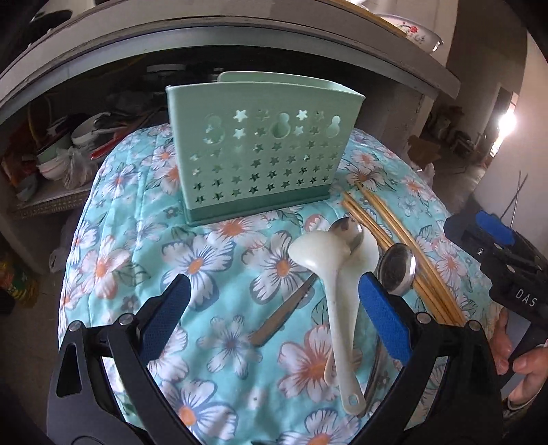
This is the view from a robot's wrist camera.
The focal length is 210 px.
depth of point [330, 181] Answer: About 26.2 centimetres.
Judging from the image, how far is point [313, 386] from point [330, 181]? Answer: The distance is about 23.0 centimetres.
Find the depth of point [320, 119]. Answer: 18.6 centimetres from the camera.
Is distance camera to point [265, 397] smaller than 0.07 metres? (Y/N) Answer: N.
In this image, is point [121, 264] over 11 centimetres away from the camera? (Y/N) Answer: Y.
